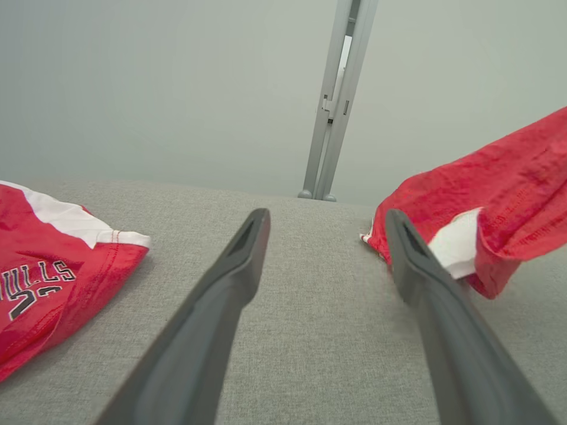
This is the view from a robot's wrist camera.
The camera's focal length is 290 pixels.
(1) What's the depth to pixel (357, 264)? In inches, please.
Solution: Around 12.9 in.
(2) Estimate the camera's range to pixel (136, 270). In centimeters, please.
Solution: 28.5 cm, roughly.
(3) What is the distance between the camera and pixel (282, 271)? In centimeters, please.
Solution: Roughly 30.4 cm from the viewpoint.
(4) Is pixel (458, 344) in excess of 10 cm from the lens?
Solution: No.
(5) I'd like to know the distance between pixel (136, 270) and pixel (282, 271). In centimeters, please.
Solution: It's about 13.7 cm.
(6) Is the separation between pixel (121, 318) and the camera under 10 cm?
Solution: No.
